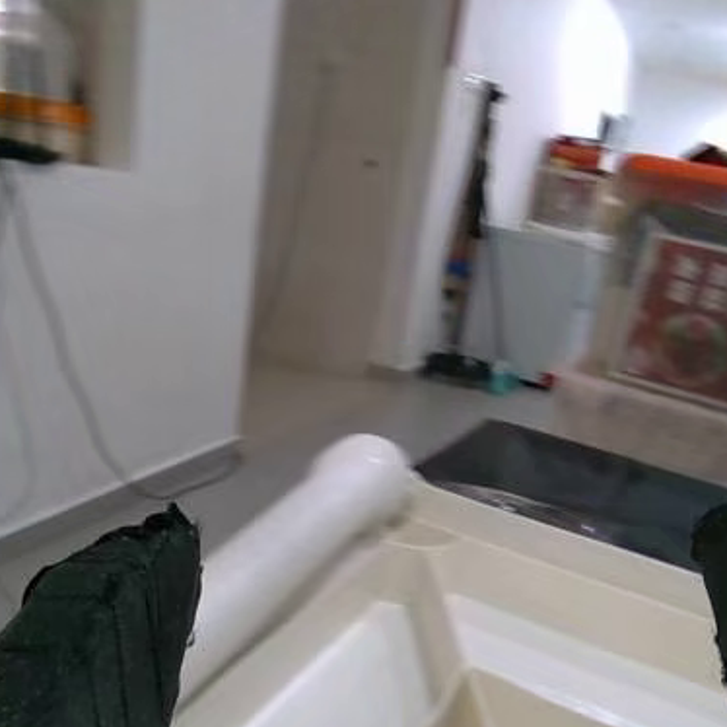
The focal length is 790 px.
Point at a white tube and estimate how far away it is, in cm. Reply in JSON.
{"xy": [360, 483], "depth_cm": 38.2}
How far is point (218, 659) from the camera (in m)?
0.270
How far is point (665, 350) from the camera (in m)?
1.017
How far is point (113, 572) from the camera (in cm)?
8.3
